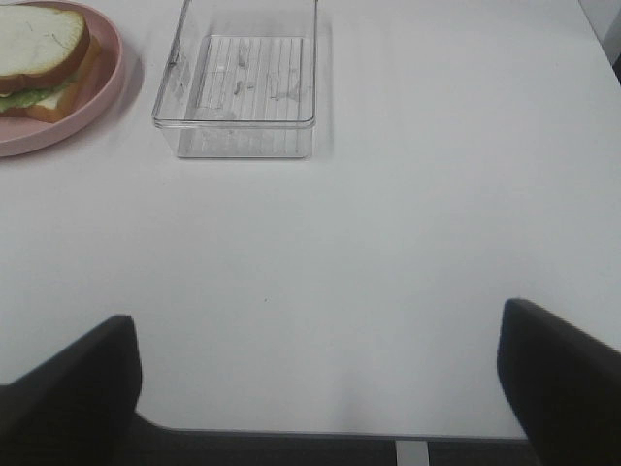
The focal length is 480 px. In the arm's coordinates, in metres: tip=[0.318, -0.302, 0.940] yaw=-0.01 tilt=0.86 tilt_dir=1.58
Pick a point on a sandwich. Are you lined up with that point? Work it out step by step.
Sandwich: pixel (44, 60)
Going straight down, the gripper lands at: (308, 423)
Gap right in the picture ≈ -0.235 m
Gap up in the picture ≈ 0.298 m
Picture right, in the arm's axes = (cos(yaw), sin(yaw)) = (cos(-0.01), sin(-0.01)) = (1.000, -0.010)
Picture up, in the arm's axes = (-sin(yaw), cos(yaw)) = (0.010, 1.000)
Move = gap right × picture right + gap up × picture up = -0.235 × (1.000, -0.010) + 0.298 × (0.010, 1.000) = (-0.232, 0.300) m
New position = tip + move = (0.318, -0.302) + (-0.232, 0.300) = (0.086, -0.002) m
Length of the move = √((-0.232)² + 0.300²) = 0.379 m
Lined up (within 0.02 m)? 0.379 ≥ 0.02, so no
